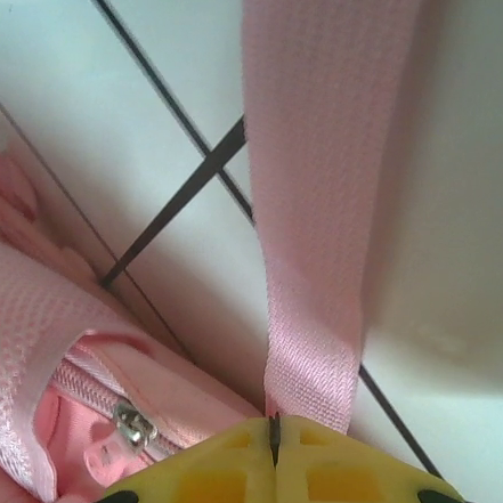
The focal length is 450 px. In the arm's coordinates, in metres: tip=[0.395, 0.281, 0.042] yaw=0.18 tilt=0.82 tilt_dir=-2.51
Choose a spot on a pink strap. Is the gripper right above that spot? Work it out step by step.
Pink strap: pixel (317, 203)
Where the gripper would land: (338, 378)
Offset right in the image ≈ -0.011 m
Offset up in the image ≈ 0.043 m
Image right, in the arm's axes = (cos(yaw), sin(yaw)) = (cos(0.18), sin(0.18)) = (0.984, 0.179)
Image up, in the arm's axes = (-sin(yaw), cos(yaw)) = (-0.179, 0.984)
Move = offset right × image right + offset up × image up = -0.011 × (0.984, 0.179) + 0.043 × (-0.179, 0.984) = (-0.019, 0.040) m
New position = tip + move = (0.395, 0.281) + (-0.019, 0.040) = (0.376, 0.321) m
Distance to move = √((-0.019)² + 0.040²) = 0.044 m
Lined up (within 0.02 m)? 0.044 ≥ 0.02, so no
